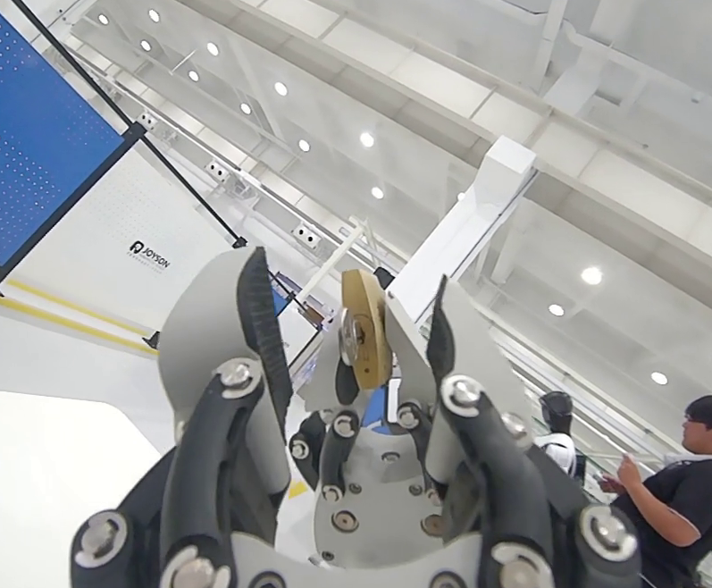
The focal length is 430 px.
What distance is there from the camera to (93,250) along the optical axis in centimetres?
261.9

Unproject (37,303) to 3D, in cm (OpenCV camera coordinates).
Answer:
(-183.6, 5.4, 247.2)

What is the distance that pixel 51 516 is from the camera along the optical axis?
39.9 centimetres

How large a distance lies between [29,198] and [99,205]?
1.262 feet

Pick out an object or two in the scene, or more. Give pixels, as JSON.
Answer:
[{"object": "brass lock", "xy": [372, 338]}]

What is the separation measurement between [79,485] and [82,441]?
88mm

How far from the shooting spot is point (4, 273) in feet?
7.323

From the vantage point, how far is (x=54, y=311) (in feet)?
8.443

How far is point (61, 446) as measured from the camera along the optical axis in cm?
50.0

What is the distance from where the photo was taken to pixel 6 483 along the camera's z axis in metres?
0.390

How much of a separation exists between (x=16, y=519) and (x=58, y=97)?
7.280 ft

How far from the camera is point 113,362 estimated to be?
2.600 meters

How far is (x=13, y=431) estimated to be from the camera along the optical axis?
1.510 feet

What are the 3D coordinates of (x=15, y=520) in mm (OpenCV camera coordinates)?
(-297, 197, 363)

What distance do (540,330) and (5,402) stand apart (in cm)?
741.1
